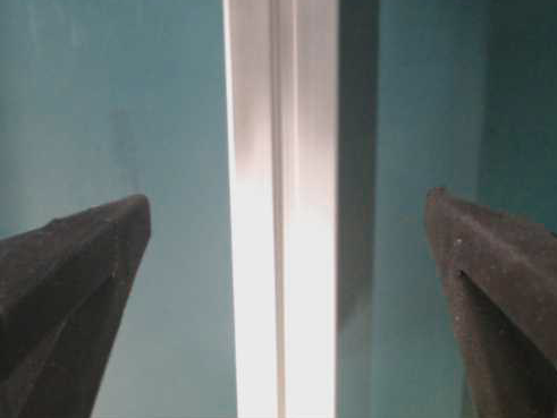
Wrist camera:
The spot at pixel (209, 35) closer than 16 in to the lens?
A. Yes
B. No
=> A.
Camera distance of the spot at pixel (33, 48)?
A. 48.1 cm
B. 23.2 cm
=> B.
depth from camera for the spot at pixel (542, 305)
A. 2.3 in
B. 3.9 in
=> B.
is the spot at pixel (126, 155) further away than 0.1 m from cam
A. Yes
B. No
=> A.
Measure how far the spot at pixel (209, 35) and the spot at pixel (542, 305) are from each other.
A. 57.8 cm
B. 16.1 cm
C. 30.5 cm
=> B.
